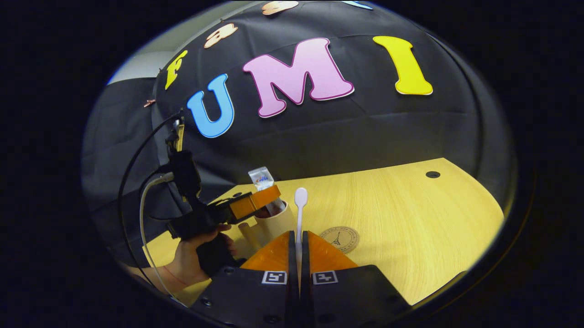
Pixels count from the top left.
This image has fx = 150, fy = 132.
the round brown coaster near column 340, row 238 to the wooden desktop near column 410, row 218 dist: 15.2 centimetres
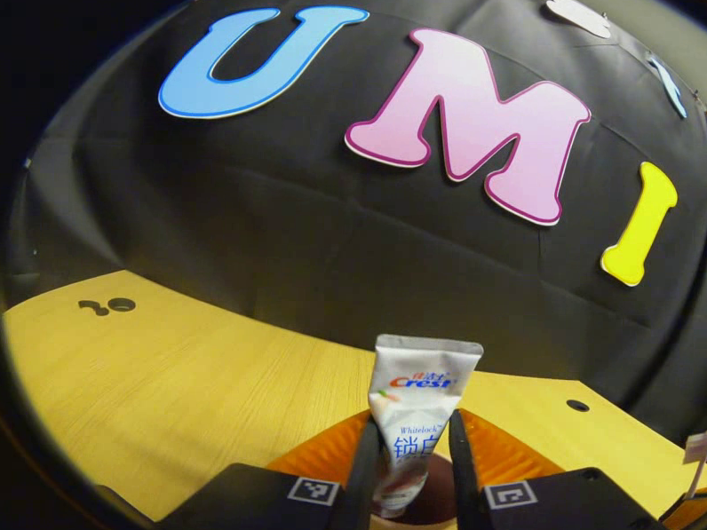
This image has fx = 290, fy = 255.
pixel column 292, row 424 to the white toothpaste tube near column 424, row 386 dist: 19.7 centimetres
